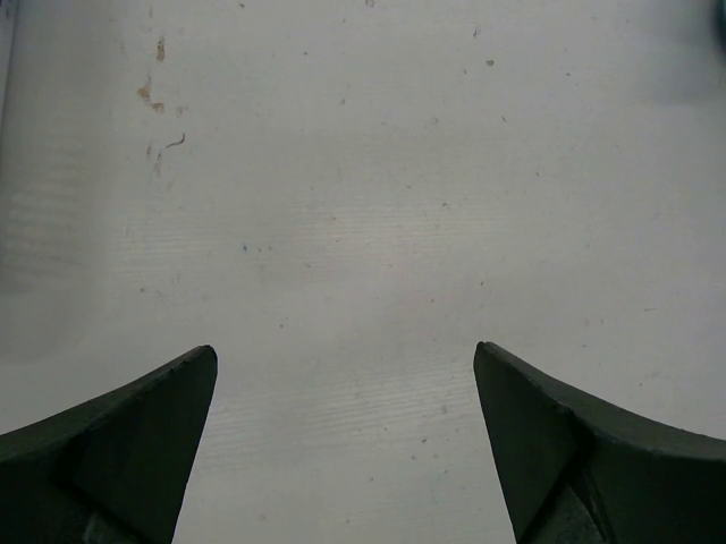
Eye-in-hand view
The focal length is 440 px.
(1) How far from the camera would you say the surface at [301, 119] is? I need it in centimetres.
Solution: About 33.4 centimetres from the camera.
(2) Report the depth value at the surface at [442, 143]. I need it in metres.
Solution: Looks like 0.354 metres.
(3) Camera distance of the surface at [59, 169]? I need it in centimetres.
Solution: Around 30.4 centimetres.
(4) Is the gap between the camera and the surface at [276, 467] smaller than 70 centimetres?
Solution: Yes
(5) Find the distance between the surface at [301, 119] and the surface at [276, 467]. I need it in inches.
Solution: About 10.4 inches.
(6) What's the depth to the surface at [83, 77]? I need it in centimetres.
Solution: 30.8 centimetres from the camera.
